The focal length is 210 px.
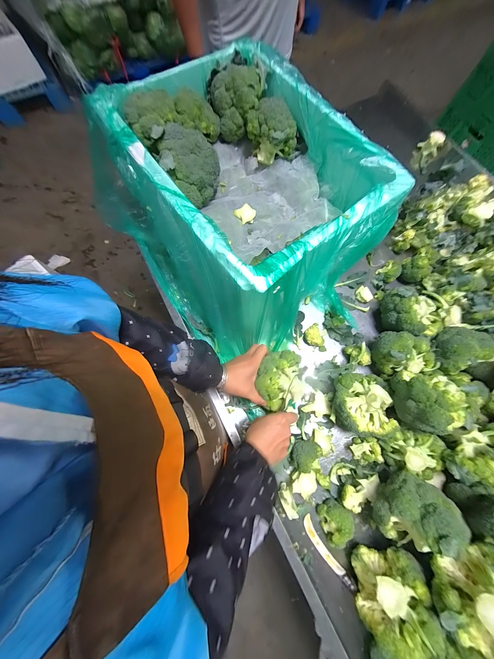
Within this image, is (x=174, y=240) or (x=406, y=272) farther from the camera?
(x=406, y=272)

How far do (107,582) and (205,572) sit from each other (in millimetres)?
135

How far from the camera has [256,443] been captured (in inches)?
13.99

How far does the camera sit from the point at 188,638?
17.9cm

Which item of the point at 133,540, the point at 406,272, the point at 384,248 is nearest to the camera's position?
the point at 133,540

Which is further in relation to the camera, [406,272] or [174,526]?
[406,272]

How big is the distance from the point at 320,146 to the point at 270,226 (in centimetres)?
21.9

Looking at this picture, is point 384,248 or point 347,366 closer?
point 347,366

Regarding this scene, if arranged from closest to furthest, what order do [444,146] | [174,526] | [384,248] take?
[174,526]
[384,248]
[444,146]

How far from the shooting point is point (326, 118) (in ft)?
1.53

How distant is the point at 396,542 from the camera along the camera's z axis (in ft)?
1.32

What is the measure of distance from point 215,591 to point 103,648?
5.26 inches

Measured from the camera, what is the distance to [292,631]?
104.5 cm

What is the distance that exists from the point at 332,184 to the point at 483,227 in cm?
40.2

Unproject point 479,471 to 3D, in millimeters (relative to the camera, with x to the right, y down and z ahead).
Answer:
(405, 247, 373)

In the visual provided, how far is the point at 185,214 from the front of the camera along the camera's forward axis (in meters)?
0.37

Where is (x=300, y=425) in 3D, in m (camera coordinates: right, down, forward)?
(0.124, 0.221, 0.494)

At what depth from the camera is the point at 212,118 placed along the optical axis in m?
0.52

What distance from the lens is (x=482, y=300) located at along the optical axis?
543 millimetres

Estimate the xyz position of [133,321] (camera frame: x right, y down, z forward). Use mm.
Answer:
(-161, -12, 305)

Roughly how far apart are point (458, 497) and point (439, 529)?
0.14 metres

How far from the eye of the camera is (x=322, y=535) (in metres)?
0.44

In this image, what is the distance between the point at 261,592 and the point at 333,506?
1.30m
